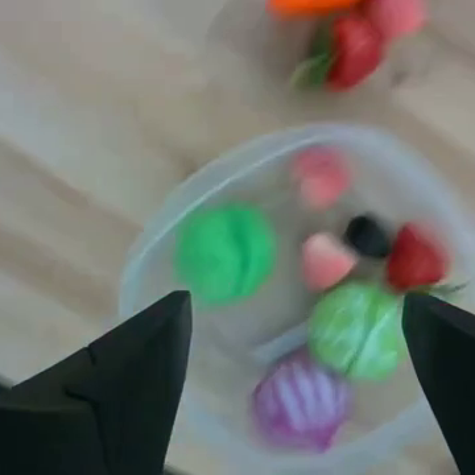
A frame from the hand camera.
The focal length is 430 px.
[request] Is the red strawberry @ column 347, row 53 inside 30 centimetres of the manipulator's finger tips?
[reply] Yes
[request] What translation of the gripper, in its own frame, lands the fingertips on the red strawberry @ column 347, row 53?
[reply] 2.4 centimetres to the right, then 6.6 centimetres up, then 11.4 centimetres forward
